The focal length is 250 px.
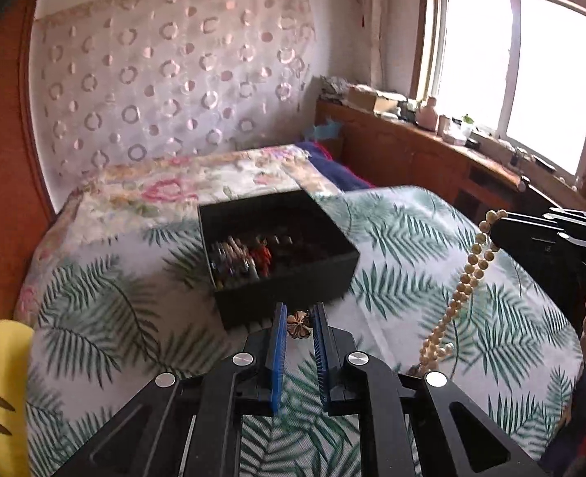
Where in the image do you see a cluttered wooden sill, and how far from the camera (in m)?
(442, 145), 1.150 m

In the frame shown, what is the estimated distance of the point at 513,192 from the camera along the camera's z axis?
0.845 meters

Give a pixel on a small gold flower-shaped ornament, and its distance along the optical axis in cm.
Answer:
[299,326], 12.7 cm

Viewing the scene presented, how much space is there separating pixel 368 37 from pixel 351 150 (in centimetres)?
108.1

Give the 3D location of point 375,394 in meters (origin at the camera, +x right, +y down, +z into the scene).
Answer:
(0.023, 0.043, 0.057)

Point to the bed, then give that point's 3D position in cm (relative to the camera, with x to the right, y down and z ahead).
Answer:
(444,264), at (20.2, 3.3, 29.2)

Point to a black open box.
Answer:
(284, 251)

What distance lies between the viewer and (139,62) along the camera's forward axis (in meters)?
1.240

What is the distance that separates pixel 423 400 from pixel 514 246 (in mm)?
108

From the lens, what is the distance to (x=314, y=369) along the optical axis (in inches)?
7.20

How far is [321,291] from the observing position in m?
0.223

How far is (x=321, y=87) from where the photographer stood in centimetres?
198.8

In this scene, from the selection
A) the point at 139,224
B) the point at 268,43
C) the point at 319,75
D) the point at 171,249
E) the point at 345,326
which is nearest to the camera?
the point at 345,326

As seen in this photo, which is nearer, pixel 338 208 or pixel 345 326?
pixel 345 326

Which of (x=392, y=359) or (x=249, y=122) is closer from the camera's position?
(x=392, y=359)

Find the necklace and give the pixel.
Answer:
(461, 292)

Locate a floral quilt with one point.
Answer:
(185,185)

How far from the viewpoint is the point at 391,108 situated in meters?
1.578

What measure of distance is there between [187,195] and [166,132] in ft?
3.661

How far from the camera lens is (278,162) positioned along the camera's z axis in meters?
1.282

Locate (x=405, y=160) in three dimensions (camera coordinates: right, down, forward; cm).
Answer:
(69.9, -49.5, 142.2)

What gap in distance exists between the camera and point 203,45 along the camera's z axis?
138.9 cm

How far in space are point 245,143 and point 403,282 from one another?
2.039 metres
